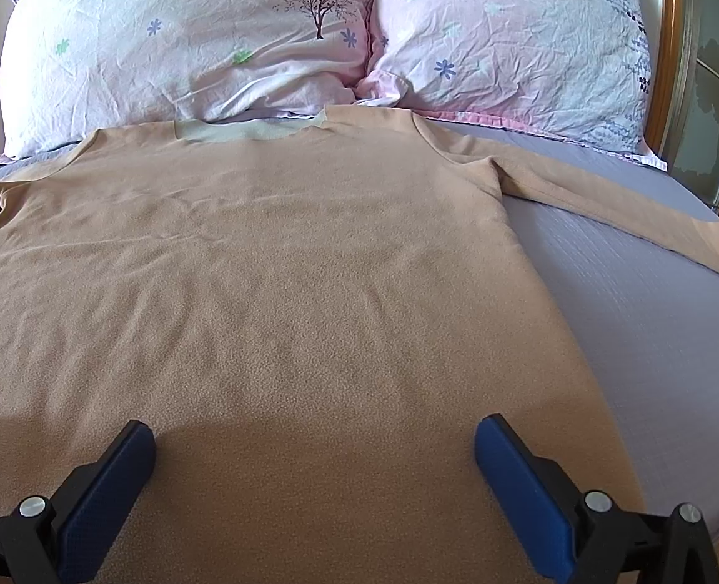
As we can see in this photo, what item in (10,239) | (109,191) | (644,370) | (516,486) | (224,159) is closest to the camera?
(516,486)

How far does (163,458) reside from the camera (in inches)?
4.06

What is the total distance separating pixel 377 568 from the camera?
85mm

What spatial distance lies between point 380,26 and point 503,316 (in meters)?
0.44

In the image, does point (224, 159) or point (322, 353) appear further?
point (224, 159)

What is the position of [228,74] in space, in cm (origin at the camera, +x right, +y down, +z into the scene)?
(-14.4, -25.8, 37.9)

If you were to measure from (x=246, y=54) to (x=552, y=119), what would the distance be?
15.89 inches

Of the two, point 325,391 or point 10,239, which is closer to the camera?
point 325,391

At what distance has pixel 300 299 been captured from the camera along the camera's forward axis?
6.59 inches

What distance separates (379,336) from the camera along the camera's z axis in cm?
15.3

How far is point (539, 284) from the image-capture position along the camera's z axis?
18.0cm

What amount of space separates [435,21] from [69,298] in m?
0.46

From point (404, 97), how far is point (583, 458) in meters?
0.45

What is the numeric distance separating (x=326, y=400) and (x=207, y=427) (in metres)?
0.04

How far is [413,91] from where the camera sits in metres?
0.43

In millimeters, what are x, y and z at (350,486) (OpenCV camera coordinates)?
(-2, 57, 104)

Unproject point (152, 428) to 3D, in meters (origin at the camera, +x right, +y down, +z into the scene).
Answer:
(-0.070, 0.046, 0.111)

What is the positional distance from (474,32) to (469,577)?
1.641ft

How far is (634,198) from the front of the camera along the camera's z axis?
327 mm

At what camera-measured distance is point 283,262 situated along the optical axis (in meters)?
0.19

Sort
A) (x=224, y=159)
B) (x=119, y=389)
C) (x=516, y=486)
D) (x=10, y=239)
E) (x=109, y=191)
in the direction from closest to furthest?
(x=516, y=486) → (x=119, y=389) → (x=10, y=239) → (x=109, y=191) → (x=224, y=159)

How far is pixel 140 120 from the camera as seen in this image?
0.38 metres

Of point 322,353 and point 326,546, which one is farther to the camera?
point 322,353
